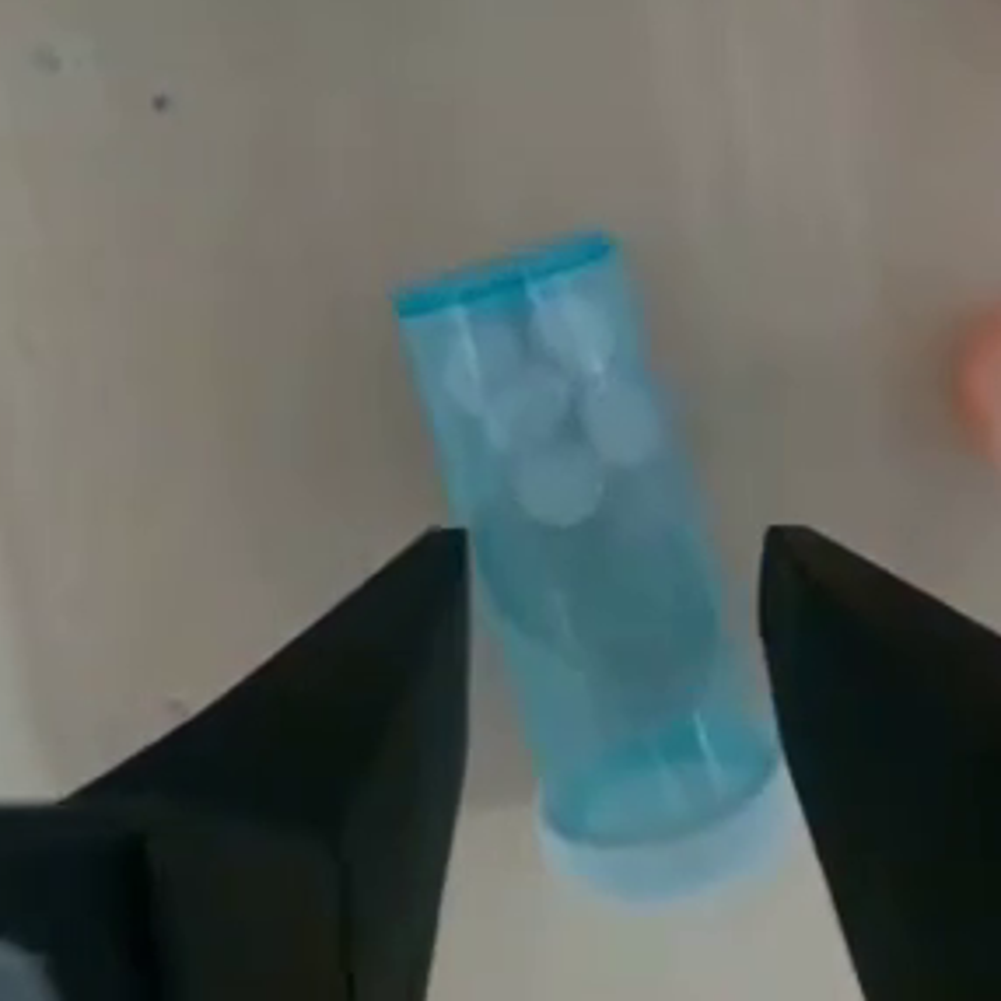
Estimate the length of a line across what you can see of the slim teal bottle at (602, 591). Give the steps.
Actual size ≈ 7.0 cm
Edges: (503, 261), (690, 880)
Apparent size = √((690 - 503)² + (880 - 261)²) = 647 px
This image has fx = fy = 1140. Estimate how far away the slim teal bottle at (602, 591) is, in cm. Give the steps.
Depth = focal length · actual size / apparent size = 1140 · 7.0 / 647 = 12.3 cm
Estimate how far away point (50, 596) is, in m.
0.129
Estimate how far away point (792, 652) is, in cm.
9.5
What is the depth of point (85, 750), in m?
0.132
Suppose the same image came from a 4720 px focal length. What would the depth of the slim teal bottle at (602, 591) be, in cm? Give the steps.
Depth = focal length · actual size / apparent size = 4720 · 7.0 / 647 = 51.1 cm
